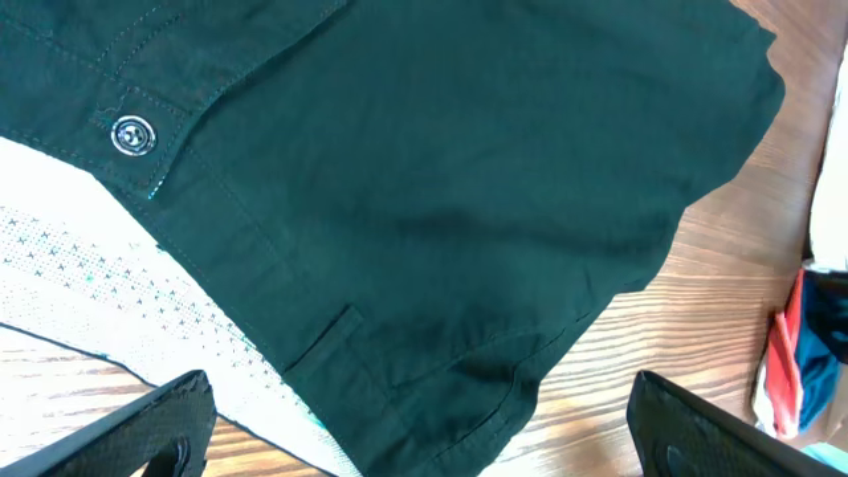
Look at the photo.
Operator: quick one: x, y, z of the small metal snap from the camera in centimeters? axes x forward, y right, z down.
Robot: 17.5, -11.9, -4.3
